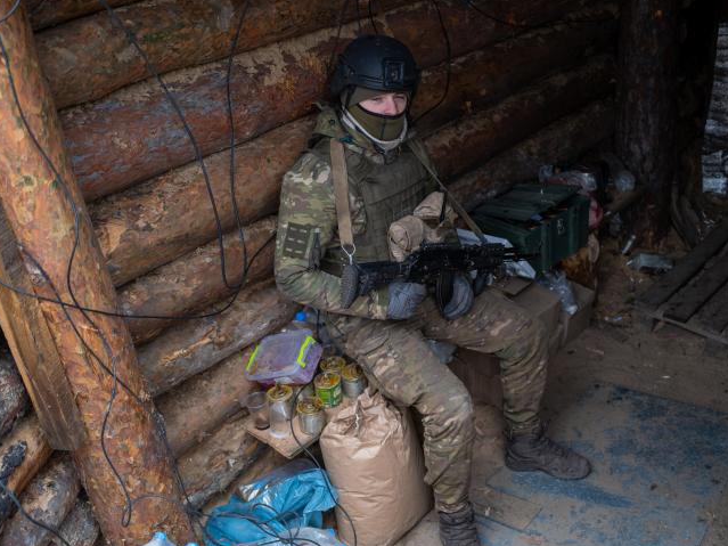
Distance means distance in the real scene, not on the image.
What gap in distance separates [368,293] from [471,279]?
2.36ft

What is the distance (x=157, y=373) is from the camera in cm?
383

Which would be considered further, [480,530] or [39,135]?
[480,530]

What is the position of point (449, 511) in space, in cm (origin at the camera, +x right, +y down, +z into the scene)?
(42, 117, 409)

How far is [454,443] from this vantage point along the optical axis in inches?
156

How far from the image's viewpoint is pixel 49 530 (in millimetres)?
3332

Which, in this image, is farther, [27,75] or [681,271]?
[681,271]

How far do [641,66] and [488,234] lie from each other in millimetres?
2218

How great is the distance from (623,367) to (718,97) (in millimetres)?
2655

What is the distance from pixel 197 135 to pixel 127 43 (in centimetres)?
51

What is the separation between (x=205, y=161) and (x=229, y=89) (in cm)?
34

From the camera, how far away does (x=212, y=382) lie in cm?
414

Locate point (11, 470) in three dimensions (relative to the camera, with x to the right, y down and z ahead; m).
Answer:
(-1.32, 0.74, 3.15)

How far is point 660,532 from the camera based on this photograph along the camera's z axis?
4135 mm

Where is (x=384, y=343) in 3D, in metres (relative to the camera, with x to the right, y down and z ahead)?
(0.10, 0.35, 4.11)

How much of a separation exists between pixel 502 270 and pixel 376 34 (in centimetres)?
157

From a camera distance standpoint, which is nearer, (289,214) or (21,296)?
(21,296)

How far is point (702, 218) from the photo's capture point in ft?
23.0

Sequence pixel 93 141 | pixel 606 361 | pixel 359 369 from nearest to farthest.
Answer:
1. pixel 93 141
2. pixel 359 369
3. pixel 606 361

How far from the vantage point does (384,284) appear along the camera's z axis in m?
3.97

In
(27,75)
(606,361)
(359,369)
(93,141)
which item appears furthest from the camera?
(606,361)

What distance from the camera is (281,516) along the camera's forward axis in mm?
4132

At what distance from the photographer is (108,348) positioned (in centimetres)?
324
